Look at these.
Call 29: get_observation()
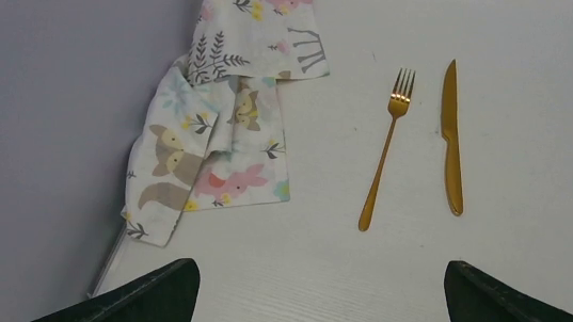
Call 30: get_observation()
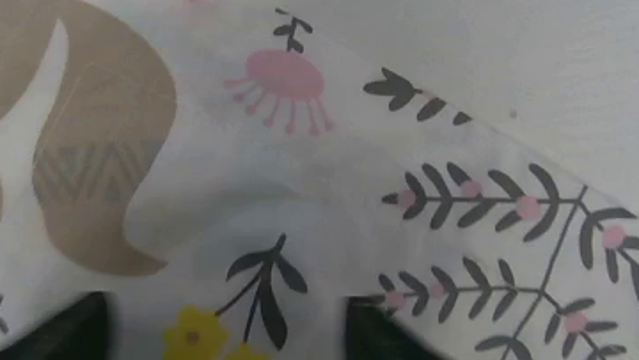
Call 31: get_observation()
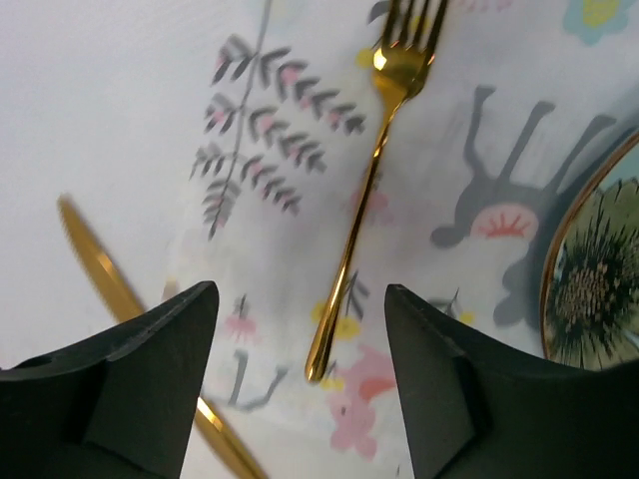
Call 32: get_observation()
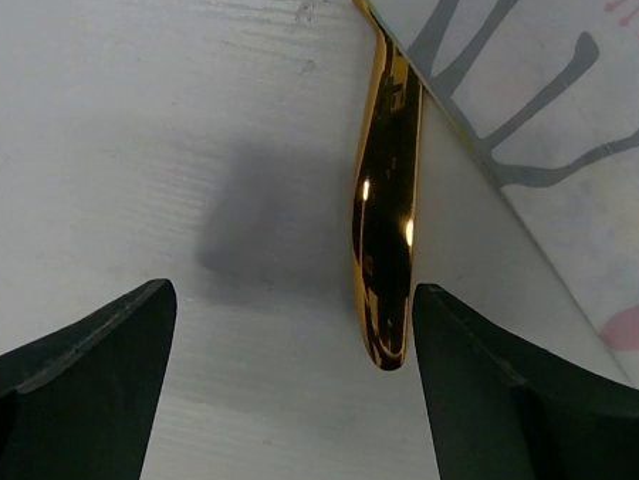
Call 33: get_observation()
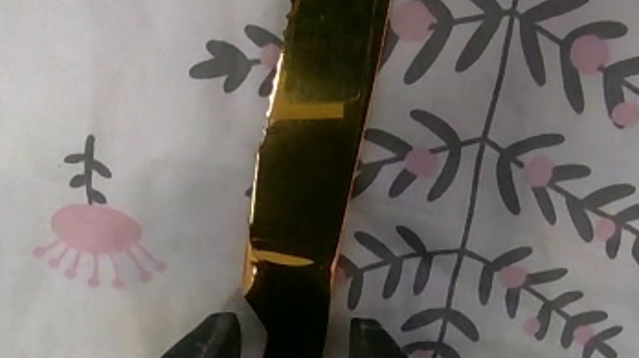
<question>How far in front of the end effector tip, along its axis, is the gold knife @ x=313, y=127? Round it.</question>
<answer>Counting only the direction the gripper points, the gold knife @ x=313, y=127 is ahead of the jaw tips by 2 cm.</answer>
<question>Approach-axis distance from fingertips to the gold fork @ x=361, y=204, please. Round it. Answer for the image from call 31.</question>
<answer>The gold fork @ x=361, y=204 lies ahead of the gripper tips, along the gripper axis, by 5 cm.</answer>
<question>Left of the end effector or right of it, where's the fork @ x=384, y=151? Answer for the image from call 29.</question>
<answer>Relative to the gripper, the fork @ x=384, y=151 is on the right.</answer>
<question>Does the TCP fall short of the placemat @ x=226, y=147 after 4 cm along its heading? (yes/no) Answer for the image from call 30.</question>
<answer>no</answer>
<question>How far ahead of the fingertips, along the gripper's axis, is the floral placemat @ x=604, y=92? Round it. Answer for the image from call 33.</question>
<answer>The approach-axis offset between the TCP and the floral placemat @ x=604, y=92 is 3 cm.</answer>
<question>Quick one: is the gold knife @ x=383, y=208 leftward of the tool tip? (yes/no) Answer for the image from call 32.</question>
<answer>no</answer>
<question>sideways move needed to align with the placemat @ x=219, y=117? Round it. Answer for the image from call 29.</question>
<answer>The side offset from the fingertips to the placemat @ x=219, y=117 works out to 12 cm to the left.</answer>
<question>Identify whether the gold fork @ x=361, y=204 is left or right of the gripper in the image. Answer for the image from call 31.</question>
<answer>The gold fork @ x=361, y=204 lies to the gripper's right.</answer>
